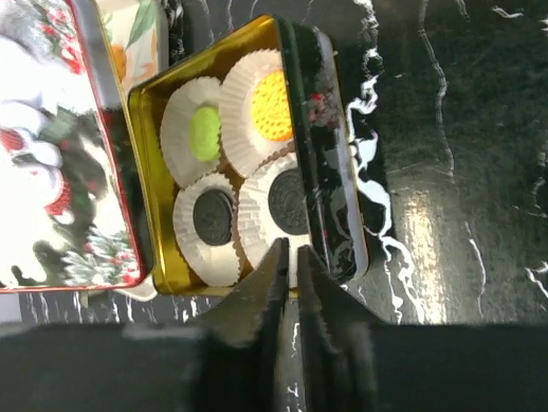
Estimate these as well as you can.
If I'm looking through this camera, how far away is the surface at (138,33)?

The depth is 41.1 cm.

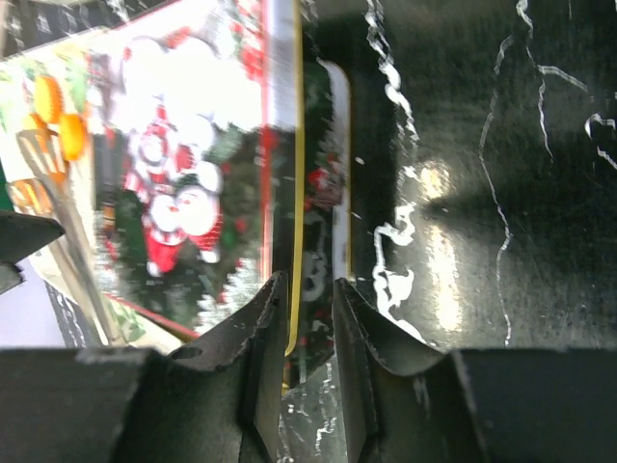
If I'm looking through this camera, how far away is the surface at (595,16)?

The depth is 12.3 cm.

